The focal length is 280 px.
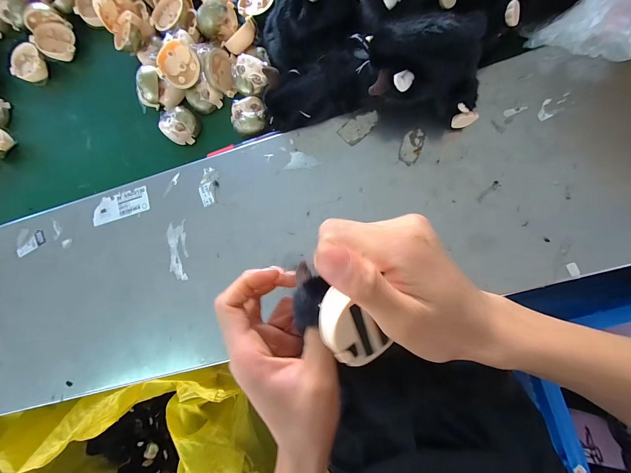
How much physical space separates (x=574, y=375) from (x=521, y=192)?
0.181 m

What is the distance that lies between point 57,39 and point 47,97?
8.4 cm

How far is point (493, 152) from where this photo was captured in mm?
295

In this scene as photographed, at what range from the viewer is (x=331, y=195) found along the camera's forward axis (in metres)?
0.320

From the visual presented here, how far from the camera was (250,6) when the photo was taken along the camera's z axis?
0.372 meters

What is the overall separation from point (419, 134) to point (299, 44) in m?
0.163

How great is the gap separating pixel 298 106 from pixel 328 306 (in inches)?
9.30

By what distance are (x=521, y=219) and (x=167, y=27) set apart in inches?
18.74

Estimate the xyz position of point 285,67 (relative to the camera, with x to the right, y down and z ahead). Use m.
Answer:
(-0.035, -0.196, 0.327)

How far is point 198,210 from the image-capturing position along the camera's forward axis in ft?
1.115

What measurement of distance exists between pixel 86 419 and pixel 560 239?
2.186ft

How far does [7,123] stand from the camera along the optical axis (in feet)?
1.360

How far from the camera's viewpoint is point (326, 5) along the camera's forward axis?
0.285 meters

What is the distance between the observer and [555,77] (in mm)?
294

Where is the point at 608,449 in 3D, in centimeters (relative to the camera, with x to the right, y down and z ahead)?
(53.0, 38.5, 50.8)

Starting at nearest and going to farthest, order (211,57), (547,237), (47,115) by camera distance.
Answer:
(547,237) → (211,57) → (47,115)

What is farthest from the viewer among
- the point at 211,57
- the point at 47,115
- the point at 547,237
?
the point at 47,115

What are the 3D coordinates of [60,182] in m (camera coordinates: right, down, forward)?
(-0.364, -0.077, 0.402)

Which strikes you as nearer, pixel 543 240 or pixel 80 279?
pixel 543 240

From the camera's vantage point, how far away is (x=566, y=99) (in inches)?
11.40

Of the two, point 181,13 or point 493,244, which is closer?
point 493,244

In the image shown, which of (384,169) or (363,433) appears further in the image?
(363,433)

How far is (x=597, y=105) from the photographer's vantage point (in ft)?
0.936
